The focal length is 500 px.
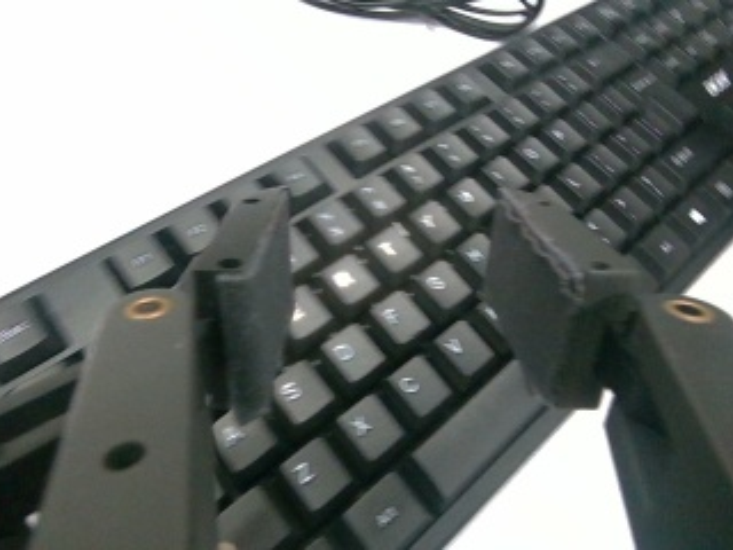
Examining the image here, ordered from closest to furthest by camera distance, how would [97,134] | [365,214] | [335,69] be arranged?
1. [365,214]
2. [97,134]
3. [335,69]

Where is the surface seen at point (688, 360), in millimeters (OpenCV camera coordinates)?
(41, 11, 64)

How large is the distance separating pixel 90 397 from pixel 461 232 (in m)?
0.134

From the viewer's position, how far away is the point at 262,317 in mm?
87

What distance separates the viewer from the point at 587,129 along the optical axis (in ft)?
0.686

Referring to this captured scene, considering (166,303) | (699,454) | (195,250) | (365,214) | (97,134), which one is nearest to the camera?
(699,454)

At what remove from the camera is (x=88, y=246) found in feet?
0.548

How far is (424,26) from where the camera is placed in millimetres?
261

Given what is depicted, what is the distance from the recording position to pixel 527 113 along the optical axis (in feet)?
0.681

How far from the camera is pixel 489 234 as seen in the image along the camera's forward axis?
0.583 ft

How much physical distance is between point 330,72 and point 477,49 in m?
0.080

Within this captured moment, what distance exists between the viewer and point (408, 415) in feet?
0.459

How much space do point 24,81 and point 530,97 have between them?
21.2 cm

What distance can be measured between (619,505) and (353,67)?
0.207 metres

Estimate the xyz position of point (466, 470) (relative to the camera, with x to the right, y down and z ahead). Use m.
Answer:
(0.027, 0.053, 0.136)

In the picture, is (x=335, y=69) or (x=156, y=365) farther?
(x=335, y=69)

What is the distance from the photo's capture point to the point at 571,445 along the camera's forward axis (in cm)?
16.1

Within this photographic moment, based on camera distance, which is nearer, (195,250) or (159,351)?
(159,351)

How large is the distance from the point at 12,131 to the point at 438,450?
0.193 m

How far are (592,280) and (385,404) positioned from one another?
0.261 ft

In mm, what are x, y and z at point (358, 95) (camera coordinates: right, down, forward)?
(-4, -83, 227)

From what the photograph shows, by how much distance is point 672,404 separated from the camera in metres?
0.061

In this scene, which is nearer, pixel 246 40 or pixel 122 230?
pixel 122 230
